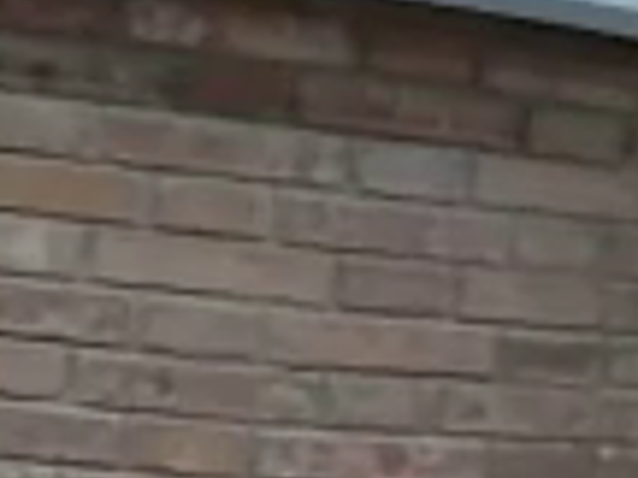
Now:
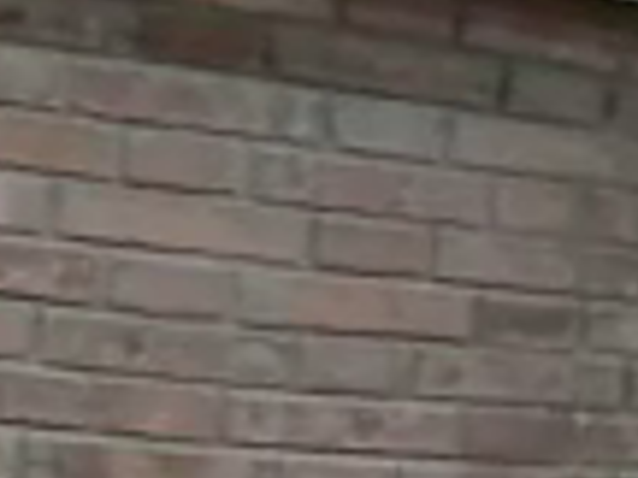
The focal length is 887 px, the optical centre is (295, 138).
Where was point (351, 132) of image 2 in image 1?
[374, 176]
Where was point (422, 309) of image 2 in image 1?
[446, 347]
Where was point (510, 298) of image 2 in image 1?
[533, 334]
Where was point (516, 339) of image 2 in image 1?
[539, 375]
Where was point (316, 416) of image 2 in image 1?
[343, 452]
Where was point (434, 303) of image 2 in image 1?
[457, 341]
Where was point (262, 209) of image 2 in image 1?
[289, 252]
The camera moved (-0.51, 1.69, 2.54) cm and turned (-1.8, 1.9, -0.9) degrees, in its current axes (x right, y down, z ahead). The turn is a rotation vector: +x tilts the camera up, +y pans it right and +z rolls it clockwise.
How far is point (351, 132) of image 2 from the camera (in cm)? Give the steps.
Same point in image 1: (374, 176)
Lens distortion: small
With the camera's turn undone = (374, 176) rotated by (1.8, -1.9, 0.9) degrees = (344, 149)
Shift in y = 149 - 132 = 17 px
Pixels from centre = 149 - 138 = 11 px
Depth = (focal length * move down - pixels from centre * move ahead) / shift = (887 * 1.69 - 11 * 2.54) / 17 = (1499.03 - 27.94) / 17 = 1471.09 / 17 = 86.5 cm
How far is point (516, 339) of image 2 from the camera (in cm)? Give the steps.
Same point in image 1: (539, 375)
Lens distortion: too large to triangulate
Depth by eye ≈ 87.6 cm
